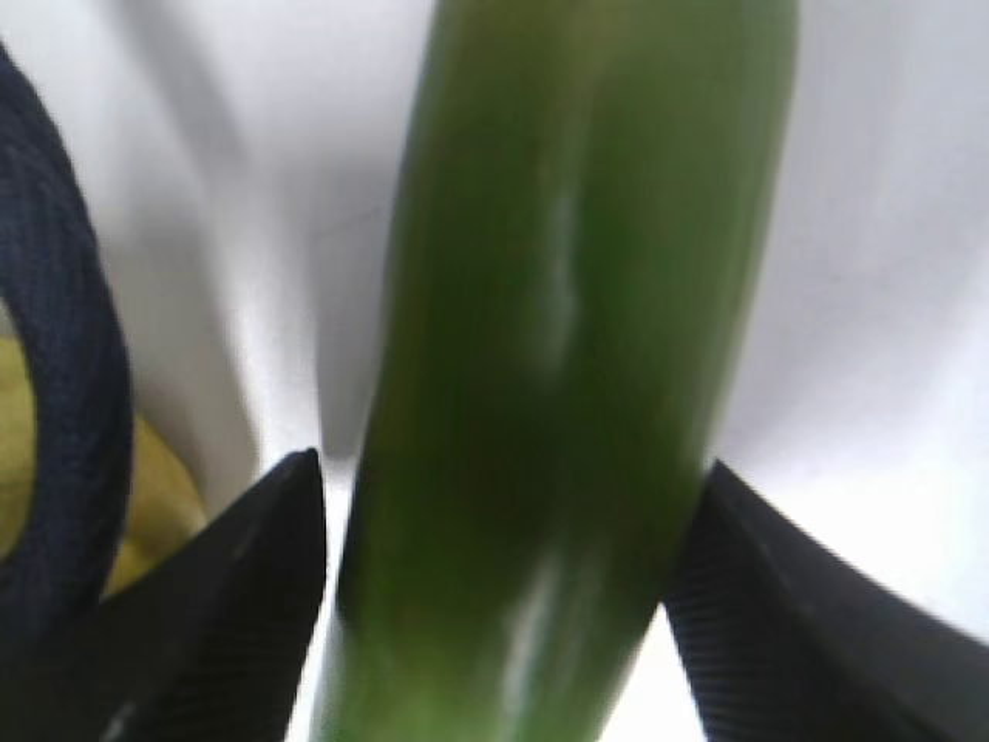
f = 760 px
on the wrist cam picture how far up or down is the cucumber near (589,170) from where the fingers aim
Measure in cm. up 5.5 centimeters
distance from camera to the cucumber near (589,170)? Measure in cm. 8.9 centimeters
On which side, left or right, of the fingers is the cucumber near (589,170)? right
